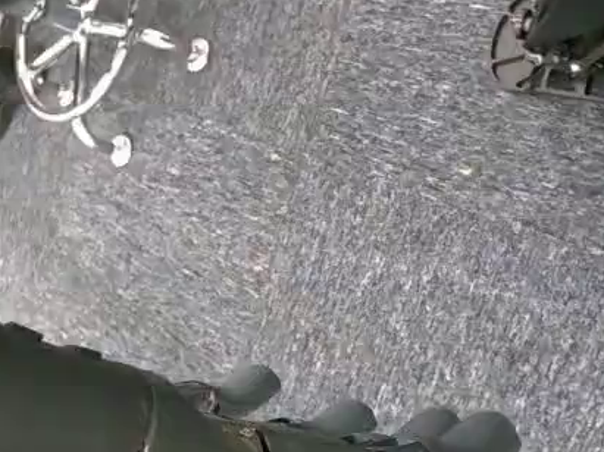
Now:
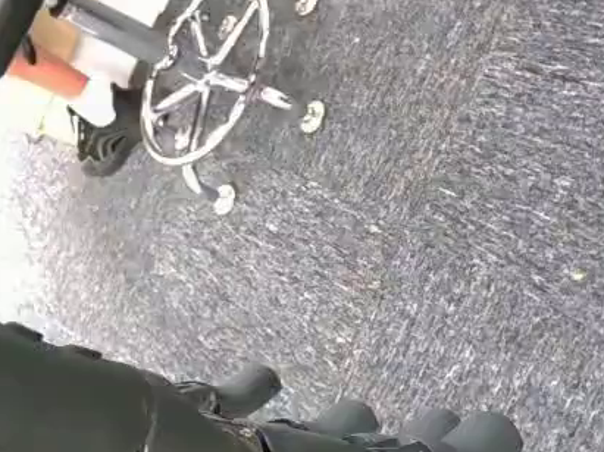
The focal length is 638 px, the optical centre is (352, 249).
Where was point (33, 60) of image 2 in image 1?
out of view
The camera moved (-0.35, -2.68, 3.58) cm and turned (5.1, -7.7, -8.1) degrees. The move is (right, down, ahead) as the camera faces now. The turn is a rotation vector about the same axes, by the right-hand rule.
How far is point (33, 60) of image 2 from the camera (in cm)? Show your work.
Match in image 1: out of view, so can't triangulate
Depth: about 108.7 cm
